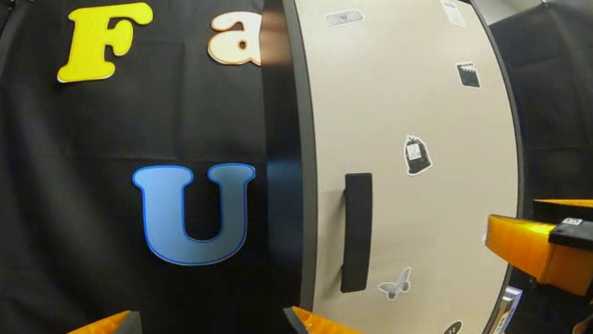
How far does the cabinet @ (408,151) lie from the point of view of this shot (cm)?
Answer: Approximately 34.7 centimetres.
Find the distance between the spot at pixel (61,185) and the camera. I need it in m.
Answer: Approximately 0.591 metres.
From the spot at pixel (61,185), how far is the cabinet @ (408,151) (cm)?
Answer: Approximately 77.8 centimetres.
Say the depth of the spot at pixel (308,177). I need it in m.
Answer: Approximately 0.333 metres.
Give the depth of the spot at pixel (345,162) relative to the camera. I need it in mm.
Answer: Approximately 334 millimetres.
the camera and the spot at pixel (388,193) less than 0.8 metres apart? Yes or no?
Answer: Yes.
